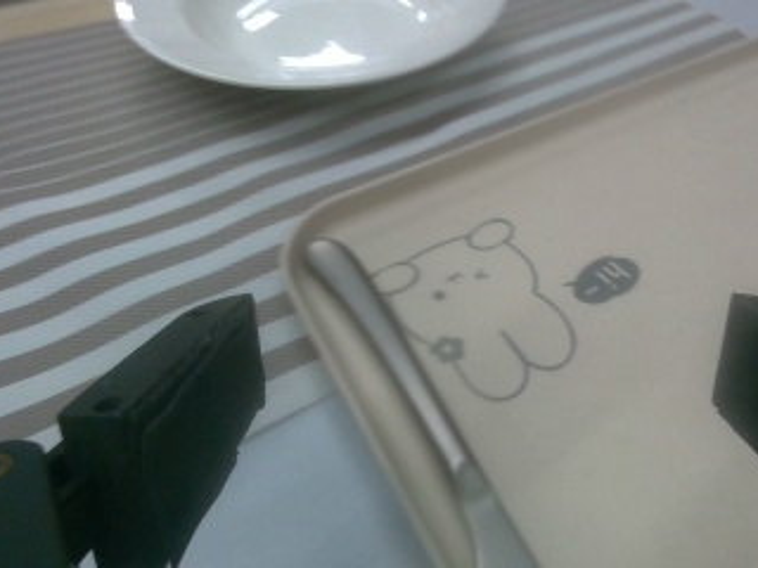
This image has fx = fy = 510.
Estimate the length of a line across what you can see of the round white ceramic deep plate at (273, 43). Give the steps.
Actual size ≈ 15.8 cm
Edges: (138, 44), (470, 44)
Apparent size = 470 - 138 = 332 px
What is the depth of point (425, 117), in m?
0.263
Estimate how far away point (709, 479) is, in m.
0.163
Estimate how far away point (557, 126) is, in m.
0.253
